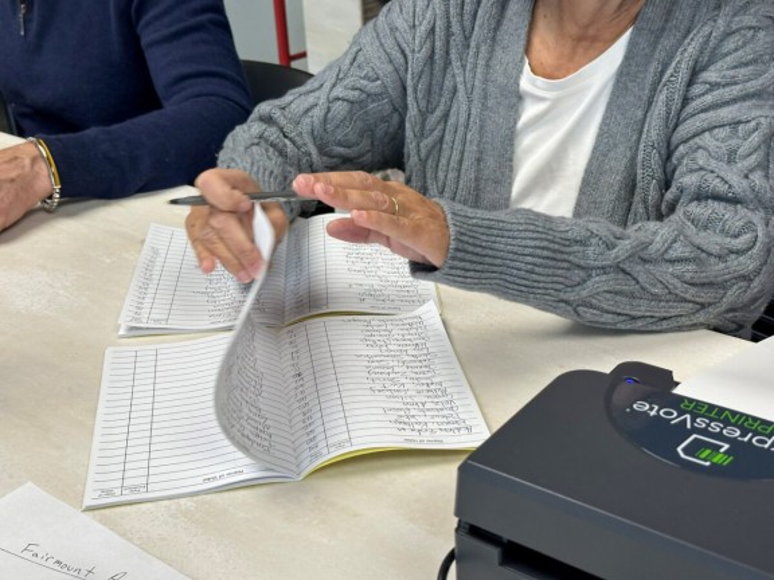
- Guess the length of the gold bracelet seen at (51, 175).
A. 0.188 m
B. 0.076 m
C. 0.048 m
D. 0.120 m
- B.
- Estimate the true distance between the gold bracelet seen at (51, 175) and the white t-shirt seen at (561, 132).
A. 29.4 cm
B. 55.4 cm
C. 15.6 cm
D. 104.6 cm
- B.
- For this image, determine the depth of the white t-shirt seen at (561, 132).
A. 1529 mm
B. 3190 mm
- A.
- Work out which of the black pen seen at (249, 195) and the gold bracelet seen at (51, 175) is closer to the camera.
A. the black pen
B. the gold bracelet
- A.
